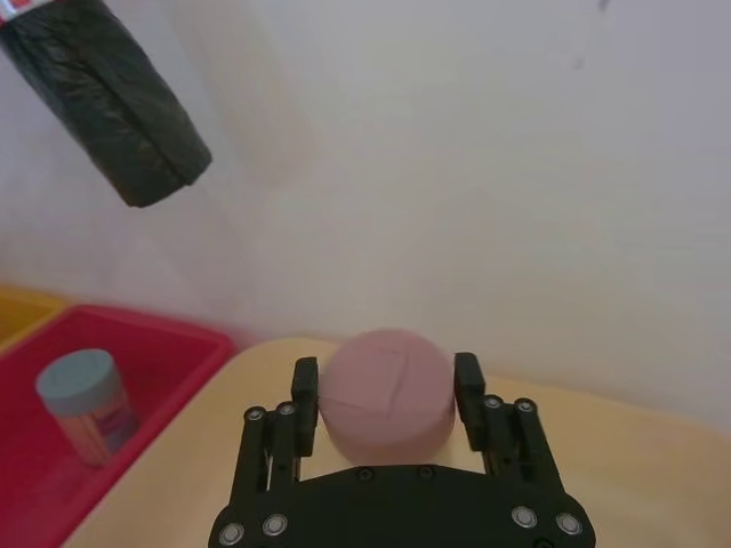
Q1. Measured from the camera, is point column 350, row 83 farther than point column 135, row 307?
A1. no

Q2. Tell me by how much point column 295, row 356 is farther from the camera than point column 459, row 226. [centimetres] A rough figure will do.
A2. Seen from the camera, point column 295, row 356 lies further off than point column 459, row 226 by about 7 cm.

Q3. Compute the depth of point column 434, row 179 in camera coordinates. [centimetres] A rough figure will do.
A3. Relative to the camera, point column 434, row 179 sits at a depth of 27 cm.

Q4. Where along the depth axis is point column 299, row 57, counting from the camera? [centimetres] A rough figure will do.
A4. Point column 299, row 57 is at a depth of 26 cm.

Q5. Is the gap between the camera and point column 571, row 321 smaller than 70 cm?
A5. yes

